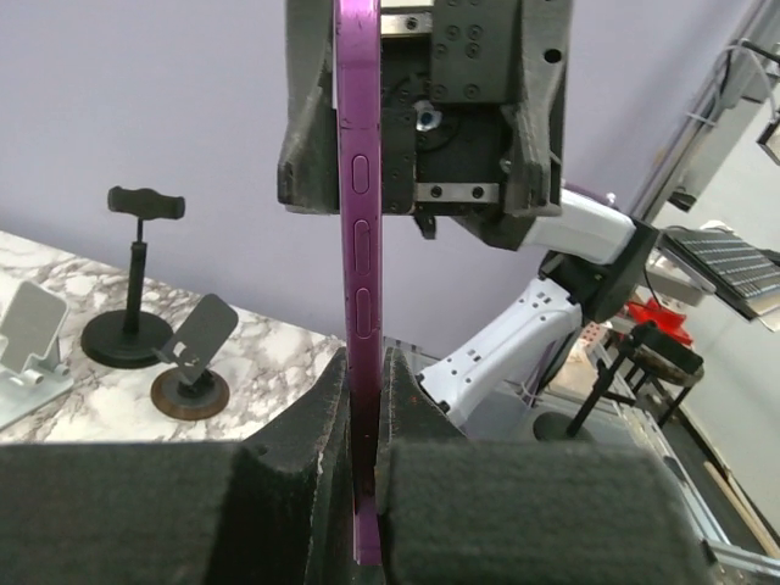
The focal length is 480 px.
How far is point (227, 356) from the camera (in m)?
0.693
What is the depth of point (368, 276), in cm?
10.2
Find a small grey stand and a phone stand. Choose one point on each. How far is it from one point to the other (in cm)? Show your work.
Small grey stand: pixel (33, 374), depth: about 49.3 cm
Phone stand: pixel (123, 338), depth: about 62.6 cm
Difference across the image: about 3.4 cm
Depth difference = 62.6 - 49.3 = 13.3 cm
Total distance = sqrt(difference across the image^2 + depth difference^2) = sqrt(3.4^2 + 13.3^2) = 13.7 cm
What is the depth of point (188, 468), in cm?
3.3
